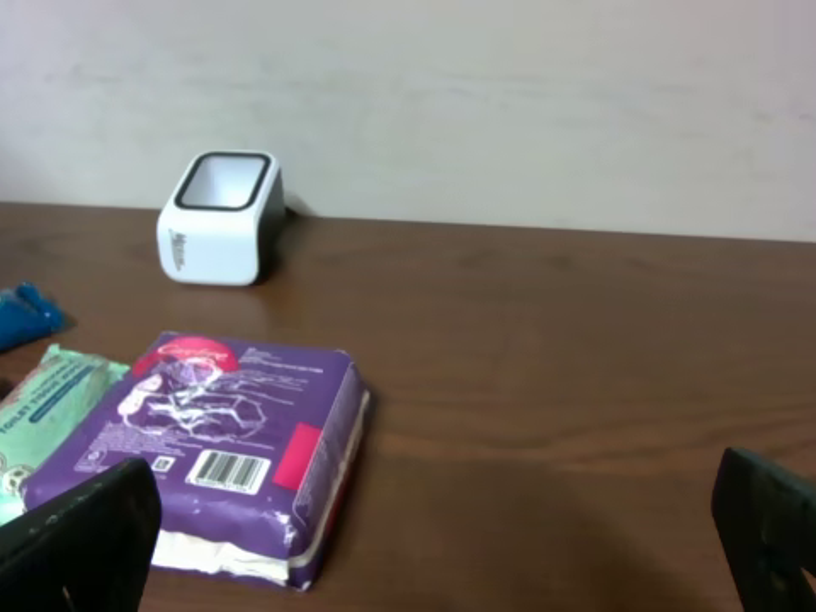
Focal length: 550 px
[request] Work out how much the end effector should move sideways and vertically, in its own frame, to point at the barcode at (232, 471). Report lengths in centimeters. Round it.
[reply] 8 cm left; 9 cm down
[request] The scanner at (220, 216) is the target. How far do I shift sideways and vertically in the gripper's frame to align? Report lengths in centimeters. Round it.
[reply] 17 cm left; 5 cm down
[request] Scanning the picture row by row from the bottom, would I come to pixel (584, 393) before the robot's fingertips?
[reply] no
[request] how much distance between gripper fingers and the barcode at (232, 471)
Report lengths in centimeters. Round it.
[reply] about 17 cm
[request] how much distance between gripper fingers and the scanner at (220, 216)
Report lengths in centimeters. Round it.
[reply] about 41 cm
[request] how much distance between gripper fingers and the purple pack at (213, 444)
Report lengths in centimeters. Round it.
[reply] about 18 cm
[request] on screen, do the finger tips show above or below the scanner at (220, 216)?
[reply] below
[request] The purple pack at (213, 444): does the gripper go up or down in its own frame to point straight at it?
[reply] down
